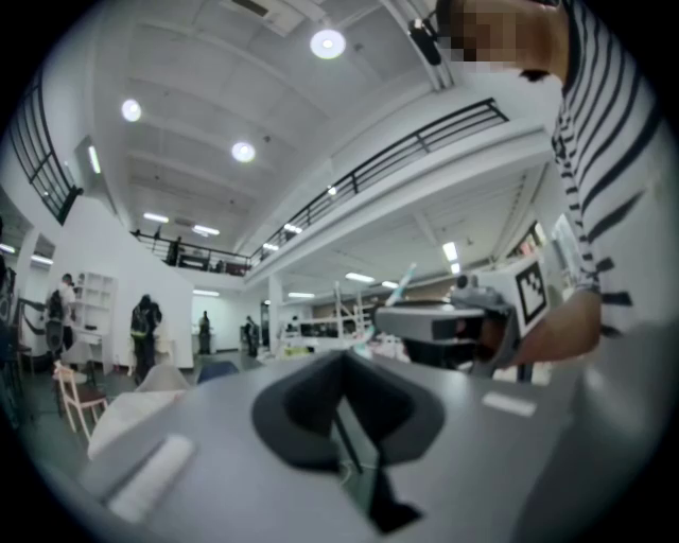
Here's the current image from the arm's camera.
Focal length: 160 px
camera distance difference the spot at pixel column 465, row 234 vs the spot at pixel column 363, row 194 (metres): 0.75
the spot at pixel column 350, row 215 distance to camera (metres): 2.36
sensor-to-spot at pixel column 258, row 174 distance (metres): 4.78
the spot at pixel column 396, row 175 distance to camera (metres): 1.90
